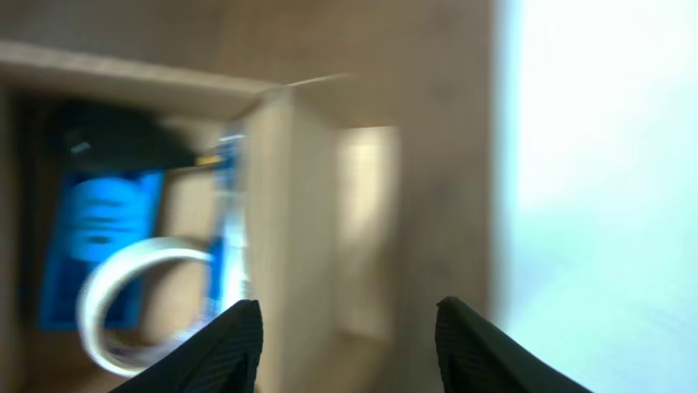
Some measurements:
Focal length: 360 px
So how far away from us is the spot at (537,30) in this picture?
41.4 cm
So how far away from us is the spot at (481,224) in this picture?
44.0 cm
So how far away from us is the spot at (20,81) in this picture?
17.9 cm
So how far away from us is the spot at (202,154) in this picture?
27.6 cm
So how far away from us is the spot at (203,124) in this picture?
27.4 cm
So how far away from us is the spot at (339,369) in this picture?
34.7 cm
